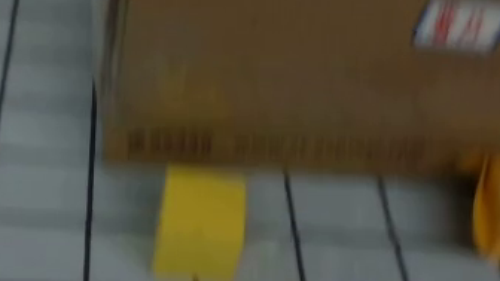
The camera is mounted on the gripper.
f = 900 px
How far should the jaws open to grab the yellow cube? ~3.6 cm
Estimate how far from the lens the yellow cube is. ~38.1 cm
